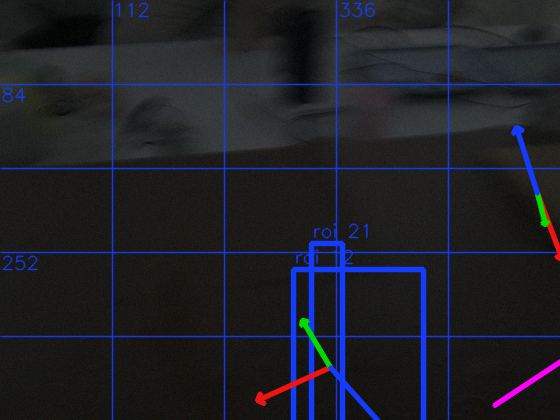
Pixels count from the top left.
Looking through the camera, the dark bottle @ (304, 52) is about 80.7 cm away.
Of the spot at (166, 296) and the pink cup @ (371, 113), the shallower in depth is the spot at (166, 296).
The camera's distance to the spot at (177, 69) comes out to 100.4 cm.
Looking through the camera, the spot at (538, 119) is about 59.6 cm away.
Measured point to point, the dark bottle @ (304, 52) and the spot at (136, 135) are 36.6 cm apart.
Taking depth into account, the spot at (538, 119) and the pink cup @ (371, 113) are 24.1 cm apart.
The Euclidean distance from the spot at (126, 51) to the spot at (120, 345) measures 93.8 cm.
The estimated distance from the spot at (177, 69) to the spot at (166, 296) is 75.6 cm.
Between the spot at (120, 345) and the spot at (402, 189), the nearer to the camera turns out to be the spot at (120, 345).
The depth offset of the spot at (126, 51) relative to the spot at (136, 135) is 29.8 cm.
